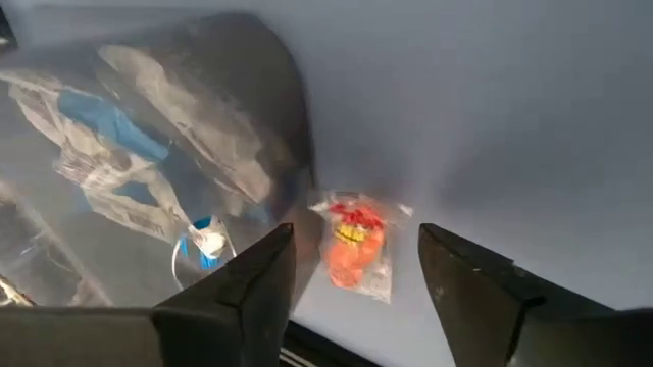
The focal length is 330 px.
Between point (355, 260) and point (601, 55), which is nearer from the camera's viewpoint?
point (601, 55)

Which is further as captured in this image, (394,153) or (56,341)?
(394,153)

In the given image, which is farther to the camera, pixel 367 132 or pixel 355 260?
pixel 355 260

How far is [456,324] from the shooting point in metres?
0.083

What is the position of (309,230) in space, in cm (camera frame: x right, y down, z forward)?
(-0.8, 1.8, 13.3)

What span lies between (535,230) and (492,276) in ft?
0.119

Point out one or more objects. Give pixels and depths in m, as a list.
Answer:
- small red-and-orange wrapped candy (355, 250): 0.124 m

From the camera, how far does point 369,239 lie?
0.393ft

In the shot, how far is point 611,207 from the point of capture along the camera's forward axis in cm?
8.1

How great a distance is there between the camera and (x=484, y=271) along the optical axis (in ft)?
0.234

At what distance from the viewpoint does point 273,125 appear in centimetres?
10.2

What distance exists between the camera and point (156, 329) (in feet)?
0.112

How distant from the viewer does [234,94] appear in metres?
0.093

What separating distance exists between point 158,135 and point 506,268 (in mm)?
92

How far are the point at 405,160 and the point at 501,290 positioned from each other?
49 millimetres

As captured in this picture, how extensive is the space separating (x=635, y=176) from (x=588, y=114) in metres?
0.019

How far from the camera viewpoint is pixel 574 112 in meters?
0.074

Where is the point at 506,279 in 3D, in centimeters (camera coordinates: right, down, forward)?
(3.7, 1.9, 6.8)
